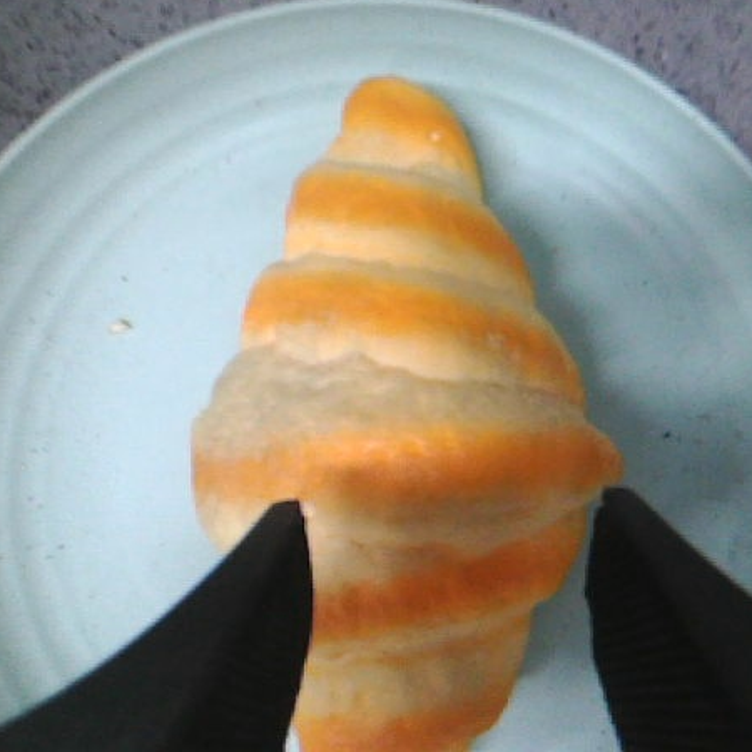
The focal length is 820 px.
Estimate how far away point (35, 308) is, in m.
0.196
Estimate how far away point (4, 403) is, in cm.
19.0
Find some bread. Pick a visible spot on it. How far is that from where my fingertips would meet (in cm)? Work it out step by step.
Where the fingertips would meet: at (460, 555), depth ≈ 11.7 cm
Bread: at (400, 393), depth ≈ 14.6 cm
Forward = object depth - fingertip depth = 14.6 - 11.7 = 2.9 cm
Right of the fingertips ≈ -1.1 cm
Down from the fingertips ≈ -2.1 cm
Total distance = √(forward² + right² + down²) = √(2.9² + (-1.1)² + (-2.1)²) = 3.7 cm
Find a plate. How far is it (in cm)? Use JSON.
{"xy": [84, 283], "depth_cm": 20.1}
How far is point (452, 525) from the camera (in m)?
0.143
